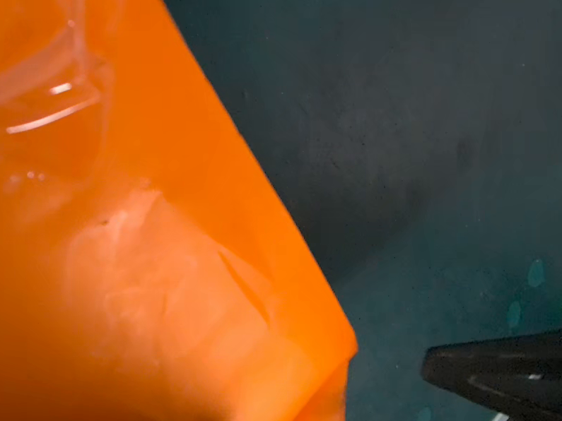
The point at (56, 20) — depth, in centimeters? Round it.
Roughly 6 cm.
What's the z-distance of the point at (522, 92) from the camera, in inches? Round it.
Roughly 10 in.
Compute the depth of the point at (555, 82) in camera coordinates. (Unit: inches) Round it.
Roughly 11 in.
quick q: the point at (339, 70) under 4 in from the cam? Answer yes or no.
No.
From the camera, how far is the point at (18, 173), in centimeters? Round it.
Roughly 6 cm.
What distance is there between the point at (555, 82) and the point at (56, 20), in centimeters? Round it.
Roughly 28 cm.
